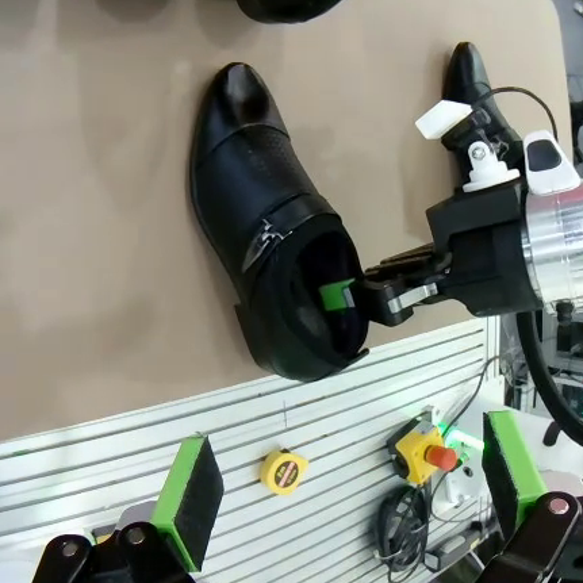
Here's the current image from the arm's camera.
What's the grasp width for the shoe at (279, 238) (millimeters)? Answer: About 100 mm, judging by the image.
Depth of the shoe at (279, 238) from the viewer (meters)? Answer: Maybe 0.357 m.
